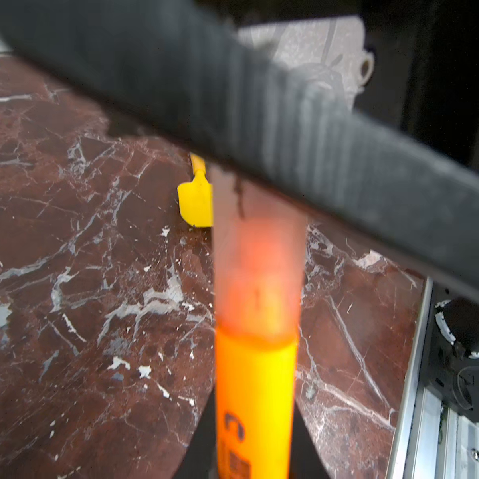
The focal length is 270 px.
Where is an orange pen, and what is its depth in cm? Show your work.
Position in the image: (258, 410)
Edge pixels: (216, 323), (298, 322)
Span in the image = sqrt((298 - 216)^2 + (323 - 322)^2) = 82 px
Physical span: about 1.6 cm
Distance from the camera = focal length * physical span / span in the image = 270 * 1.6 / 82 = 5.3 cm
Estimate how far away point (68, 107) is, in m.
0.386
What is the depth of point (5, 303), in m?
0.226
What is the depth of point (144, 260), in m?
0.287
